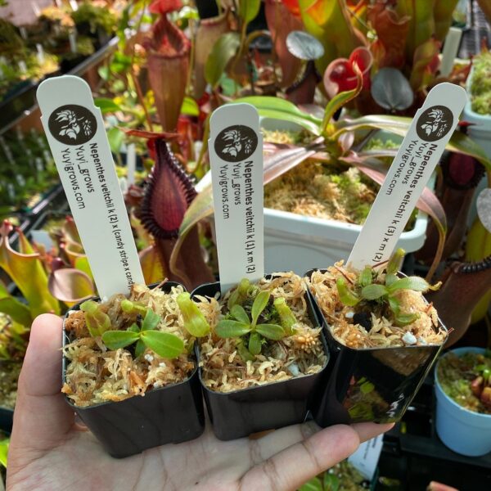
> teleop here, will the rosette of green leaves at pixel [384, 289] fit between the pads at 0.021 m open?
No
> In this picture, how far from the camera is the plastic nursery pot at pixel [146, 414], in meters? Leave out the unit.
0.311
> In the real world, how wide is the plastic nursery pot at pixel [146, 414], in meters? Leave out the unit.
0.057
